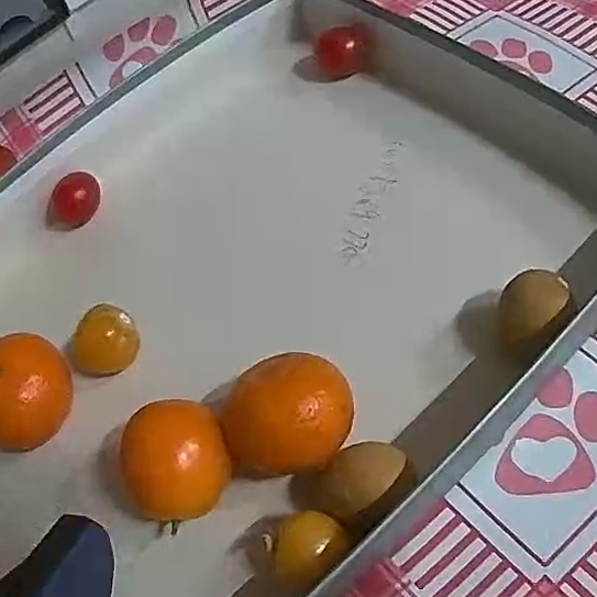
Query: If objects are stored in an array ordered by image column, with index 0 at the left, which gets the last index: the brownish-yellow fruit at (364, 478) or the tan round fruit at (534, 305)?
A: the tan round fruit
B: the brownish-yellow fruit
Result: A
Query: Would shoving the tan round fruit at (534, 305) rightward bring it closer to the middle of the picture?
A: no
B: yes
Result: A
